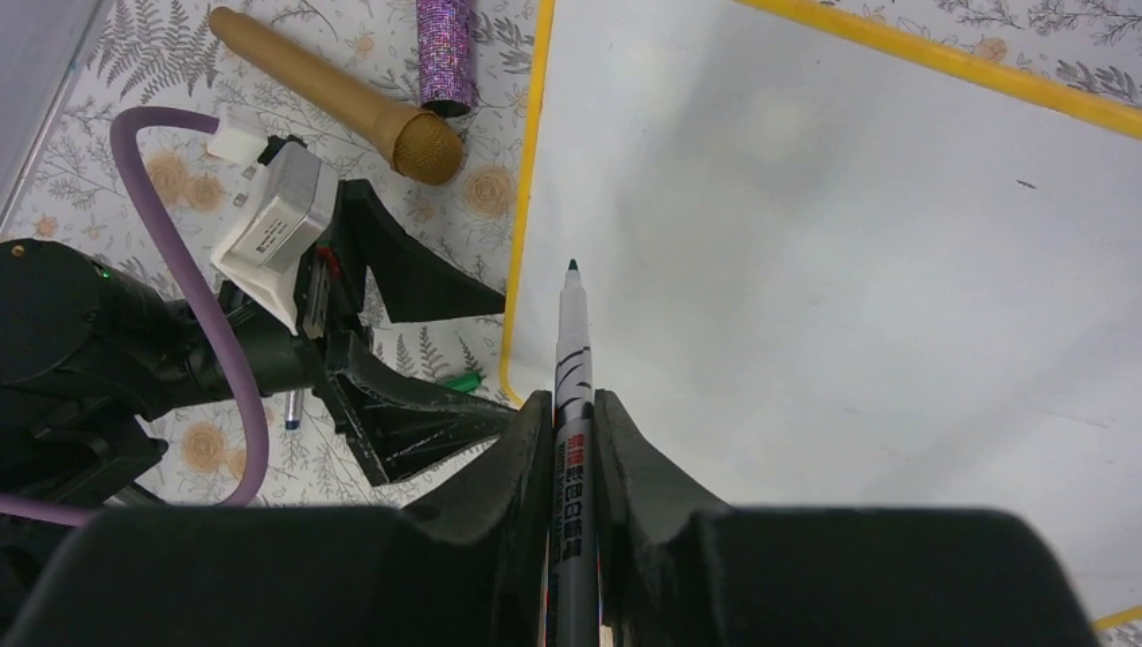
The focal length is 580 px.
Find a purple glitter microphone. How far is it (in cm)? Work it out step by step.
Pixel: (454, 73)
Opposite edges: (419, 59), (472, 57)
Span in the image = sqrt((472 - 419)^2 + (59 - 57)^2) = 53 px
Physical span: about 3.6 cm
Depth = focal length * physical span / span in the image = 580 * 3.6 / 53 = 39.4 cm
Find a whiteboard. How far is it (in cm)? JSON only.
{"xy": [846, 228], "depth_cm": 21.7}
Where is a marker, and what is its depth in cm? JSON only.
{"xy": [573, 562], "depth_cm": 10.0}
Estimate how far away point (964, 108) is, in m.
0.18
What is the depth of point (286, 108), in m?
0.46
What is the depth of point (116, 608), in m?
0.03
